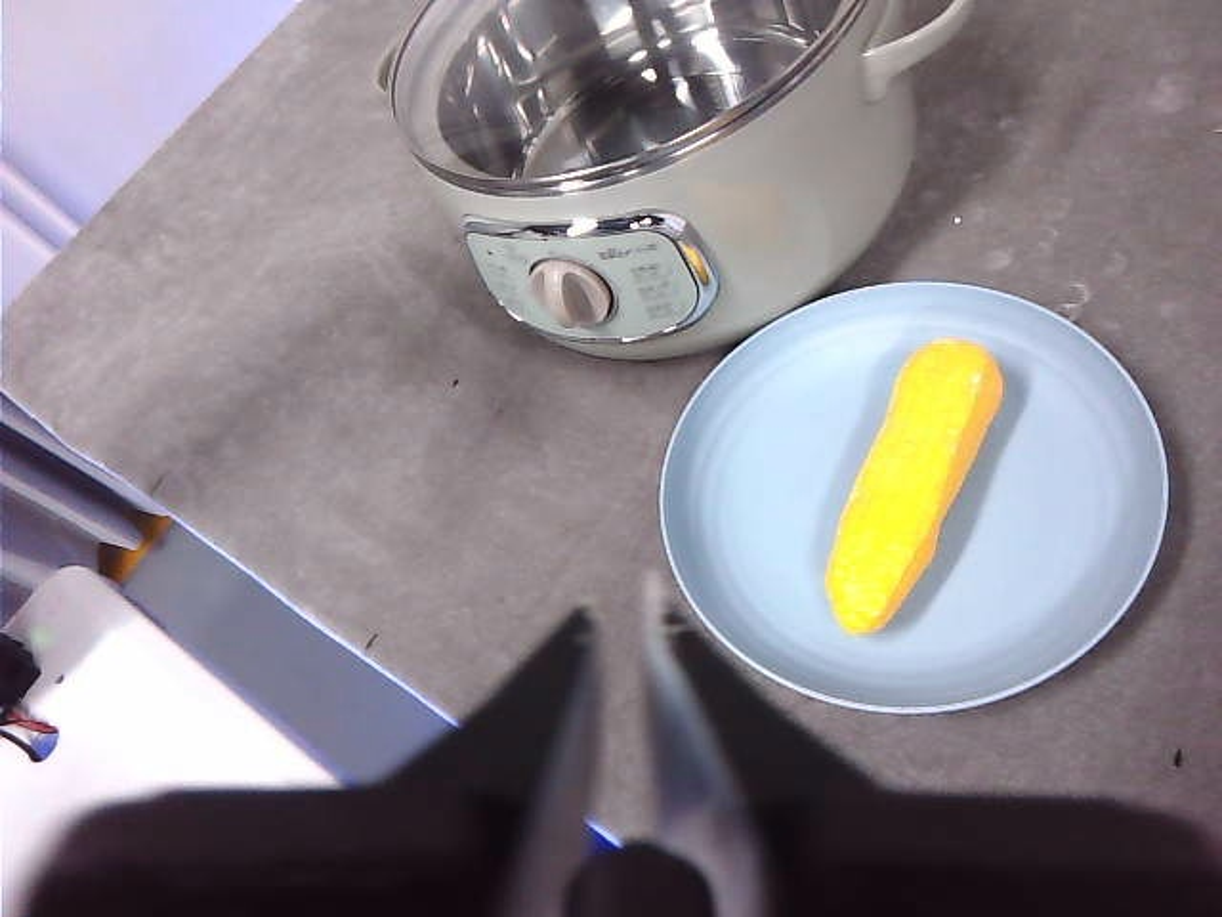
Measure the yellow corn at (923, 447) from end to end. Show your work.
Physical size ≈ 13.0 cm
Opposite edges: (844, 627), (970, 342)
Size in the image = sqrt((970 - 844)^2 + (627 - 342)^2) = 312 px
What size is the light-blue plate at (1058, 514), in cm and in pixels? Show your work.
Physical size ≈ 19.9 cm
Opposite edges: (661, 497), (1167, 497)
Size in the image = 1167 - 661 = 506 px
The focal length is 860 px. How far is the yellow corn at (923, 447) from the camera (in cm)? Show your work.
Distance from the camera = focal length * physical size / size in the image = 860 * 13.0 / 312 = 35.8 cm
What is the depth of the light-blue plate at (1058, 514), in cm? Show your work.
Distance from the camera = focal length * physical size / size in the image = 860 * 19.9 / 506 = 33.8 cm
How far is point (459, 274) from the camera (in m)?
0.557
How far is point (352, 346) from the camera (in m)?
0.555
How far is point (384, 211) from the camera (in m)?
0.620
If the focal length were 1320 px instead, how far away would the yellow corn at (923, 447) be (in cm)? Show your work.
Distance from the camera = focal length * physical size / size in the image = 1320 * 13.0 / 312 = 55.0 cm
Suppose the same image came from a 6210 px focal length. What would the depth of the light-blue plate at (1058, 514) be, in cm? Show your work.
Distance from the camera = focal length * physical size / size in the image = 6210 * 19.9 / 506 = 244.2 cm
